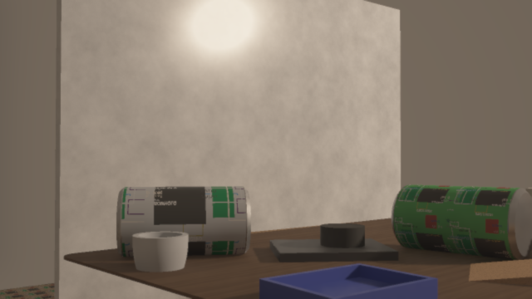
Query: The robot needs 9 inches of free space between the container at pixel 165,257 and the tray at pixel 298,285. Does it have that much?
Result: No.
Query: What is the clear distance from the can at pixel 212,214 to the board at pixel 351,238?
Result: About 1 inch.
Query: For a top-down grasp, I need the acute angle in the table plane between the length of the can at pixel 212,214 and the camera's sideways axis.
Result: About 9 degrees.
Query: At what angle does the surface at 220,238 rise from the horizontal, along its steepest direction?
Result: About 65 degrees.
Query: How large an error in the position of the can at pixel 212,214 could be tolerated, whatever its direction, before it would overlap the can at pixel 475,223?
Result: About 6 inches.
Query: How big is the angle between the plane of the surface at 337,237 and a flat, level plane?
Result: About 90 degrees.
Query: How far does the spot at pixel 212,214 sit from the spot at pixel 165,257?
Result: About 3 inches.
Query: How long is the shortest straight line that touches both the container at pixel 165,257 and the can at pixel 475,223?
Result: About 8 inches.
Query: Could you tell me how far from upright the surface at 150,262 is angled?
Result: About 10 degrees.
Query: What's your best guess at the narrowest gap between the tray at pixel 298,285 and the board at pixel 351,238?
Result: About 3 inches.
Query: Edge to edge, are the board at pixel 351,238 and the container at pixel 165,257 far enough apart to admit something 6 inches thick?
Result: No.
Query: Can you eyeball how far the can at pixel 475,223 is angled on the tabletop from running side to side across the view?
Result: About 42 degrees.
